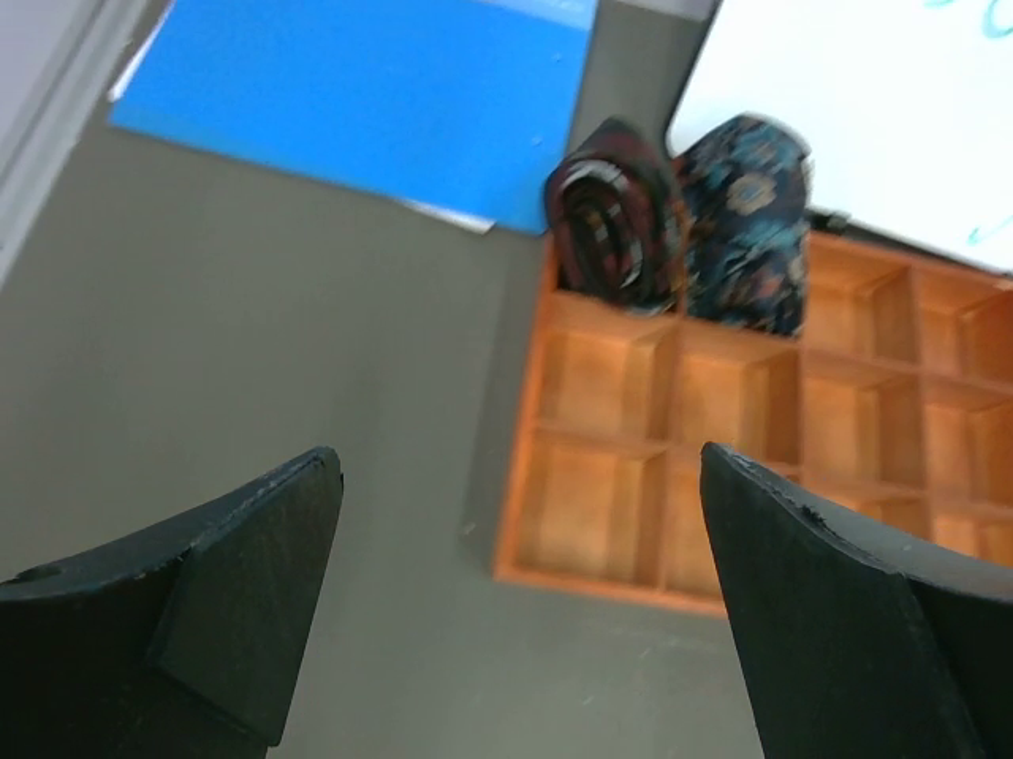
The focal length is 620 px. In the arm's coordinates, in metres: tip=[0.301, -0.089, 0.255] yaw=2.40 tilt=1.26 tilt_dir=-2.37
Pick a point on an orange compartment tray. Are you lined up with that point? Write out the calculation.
Orange compartment tray: at (884, 410)
Where the gripper would land if lowered straight down: (453, 559)
Offset right in the picture ≈ 0.295 m
Offset up in the picture ≈ 0.105 m
Picture right, in the arm's axes = (cos(yaw), sin(yaw)) = (cos(2.40), sin(2.40)) = (-0.737, 0.675)
Picture up, in the arm's axes = (-sin(yaw), cos(yaw)) = (-0.675, -0.737)
Move = offset right × picture right + offset up × picture up = 0.295 × (-0.737, 0.675) + 0.105 × (-0.675, -0.737) = (-0.288, 0.122) m
New position = tip + move = (0.301, -0.089) + (-0.288, 0.122) = (0.013, 0.033) m
Length of the move = √((-0.288)² + 0.122²) = 0.313 m
Lined up (within 0.02 m)? 0.313 ≥ 0.02, so no
